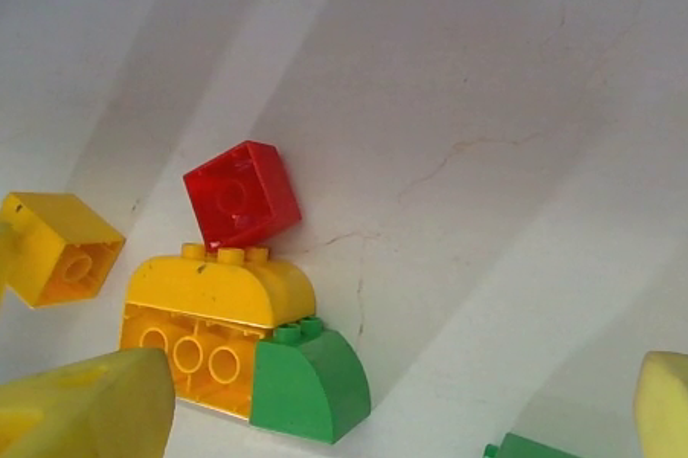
- Q: fingertip offset to the green rounded brick seen at <311, 379> in gripper frame? No need to be exact.
- 0.03 meters left, 0.08 meters down, 0.07 meters forward
- How far do I need to slide sideways to line up with the yellow rounded brick seen at <217, 309>? No need to be exact.
- 0.06 meters left
- Along the approach axis only, how far from the fingertips to the red brick seen at <243, 191>? No need to be exact.
- 0.12 meters
- how far do I still have to push forward to be even with the yellow rounded brick seen at <217, 309>
No need to be exact.
- 0.09 meters
- how far left-right is the red brick seen at <243, 191> relative to the hand
No need to be exact.
- 0.06 meters left
